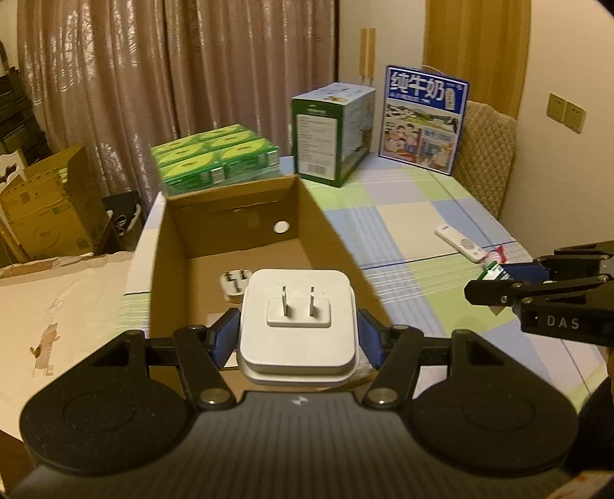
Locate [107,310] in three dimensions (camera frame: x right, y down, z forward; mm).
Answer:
(-570, 197, 692)

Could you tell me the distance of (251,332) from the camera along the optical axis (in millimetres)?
126

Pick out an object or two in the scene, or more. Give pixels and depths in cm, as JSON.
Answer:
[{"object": "padded chair", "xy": [483, 153], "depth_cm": 80.8}, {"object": "open cardboard box", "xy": [230, 191], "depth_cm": 42.1}, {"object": "white two-prong power adapter", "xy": [297, 326], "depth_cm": 12.8}]

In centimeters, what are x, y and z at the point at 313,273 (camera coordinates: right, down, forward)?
(0.7, 1.5, 15.0)

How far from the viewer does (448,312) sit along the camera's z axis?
388mm

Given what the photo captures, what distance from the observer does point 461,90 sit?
56.0 cm

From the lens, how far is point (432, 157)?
2.343 ft

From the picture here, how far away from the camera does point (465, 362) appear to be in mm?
67

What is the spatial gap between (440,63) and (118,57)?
148.6cm

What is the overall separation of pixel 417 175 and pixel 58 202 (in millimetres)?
1229

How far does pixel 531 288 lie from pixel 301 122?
568 millimetres

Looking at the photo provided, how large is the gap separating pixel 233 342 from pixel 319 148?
1.855ft

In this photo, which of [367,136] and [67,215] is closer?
[367,136]

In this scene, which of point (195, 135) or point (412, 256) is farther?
point (195, 135)

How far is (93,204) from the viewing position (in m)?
1.00

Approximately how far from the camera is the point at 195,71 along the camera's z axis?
119.9 centimetres

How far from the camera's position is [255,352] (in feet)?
0.39

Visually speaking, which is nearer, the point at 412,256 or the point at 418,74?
the point at 412,256
